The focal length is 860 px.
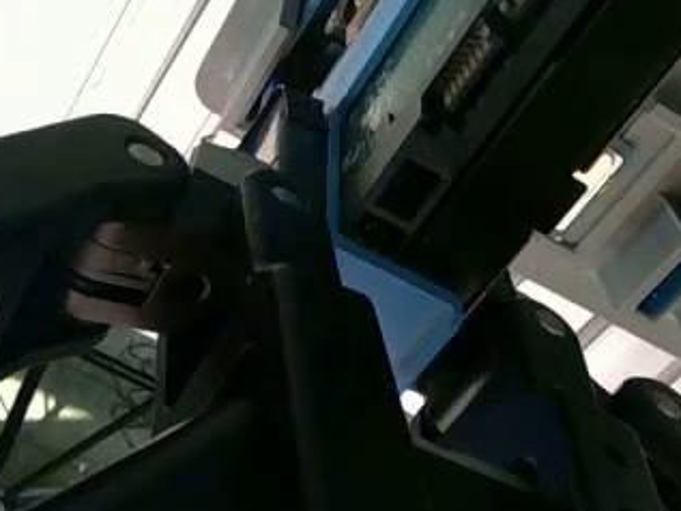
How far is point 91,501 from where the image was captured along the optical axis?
0.068 m

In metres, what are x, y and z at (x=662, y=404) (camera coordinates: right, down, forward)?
(0.045, 0.021, 0.121)

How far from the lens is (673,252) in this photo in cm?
26.9

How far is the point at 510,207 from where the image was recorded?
11.9 cm

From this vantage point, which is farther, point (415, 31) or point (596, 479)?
point (415, 31)

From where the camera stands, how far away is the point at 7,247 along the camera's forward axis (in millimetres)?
86

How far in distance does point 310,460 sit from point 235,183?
0.054 m

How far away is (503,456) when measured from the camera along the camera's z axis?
108 millimetres

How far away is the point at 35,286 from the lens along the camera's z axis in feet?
0.322

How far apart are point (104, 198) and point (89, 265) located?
0.035 ft

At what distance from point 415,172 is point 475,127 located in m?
0.011

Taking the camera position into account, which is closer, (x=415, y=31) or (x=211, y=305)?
(x=211, y=305)

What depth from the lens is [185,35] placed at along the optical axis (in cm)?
25.7

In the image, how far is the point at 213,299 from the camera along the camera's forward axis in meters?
0.109

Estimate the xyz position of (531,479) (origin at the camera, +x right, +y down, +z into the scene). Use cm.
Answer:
(2.2, 2.5, 9.8)

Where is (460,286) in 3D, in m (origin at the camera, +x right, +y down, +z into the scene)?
(0.017, 0.004, 0.126)

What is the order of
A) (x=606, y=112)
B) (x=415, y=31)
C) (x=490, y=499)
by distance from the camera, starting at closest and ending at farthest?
1. (x=490, y=499)
2. (x=606, y=112)
3. (x=415, y=31)

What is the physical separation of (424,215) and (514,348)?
22 millimetres

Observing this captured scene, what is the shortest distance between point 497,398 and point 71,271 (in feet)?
0.189

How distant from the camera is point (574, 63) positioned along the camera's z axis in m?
0.107

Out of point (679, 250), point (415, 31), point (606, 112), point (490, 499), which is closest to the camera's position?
point (490, 499)
